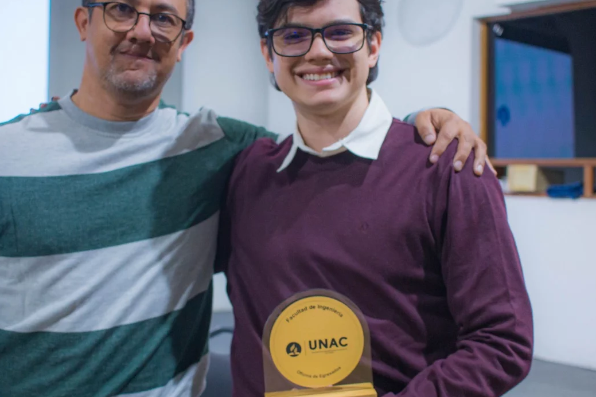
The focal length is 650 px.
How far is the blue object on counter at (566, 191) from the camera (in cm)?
392.8
